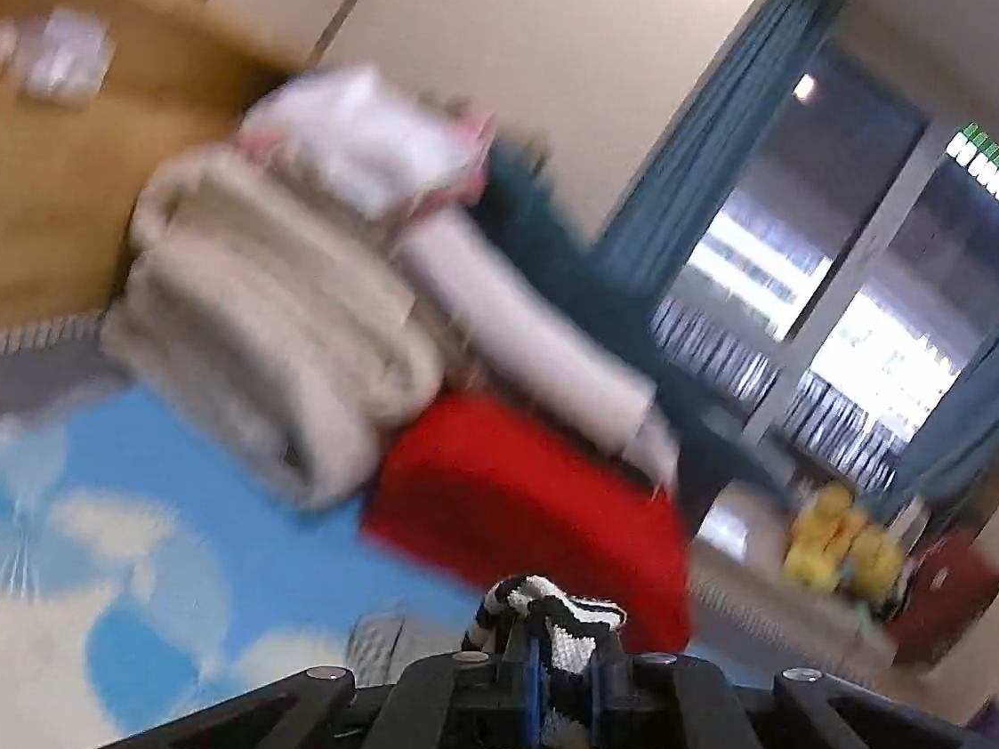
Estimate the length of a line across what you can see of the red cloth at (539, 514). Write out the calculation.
Actual size: about 51.0 cm
Opposite edges: (385, 451), (687, 575)
Apparent size = sqrt((687 - 385)^2 + (575 - 451)^2) = 326 px
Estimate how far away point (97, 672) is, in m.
0.494
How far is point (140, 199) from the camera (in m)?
0.839
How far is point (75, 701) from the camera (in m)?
0.450
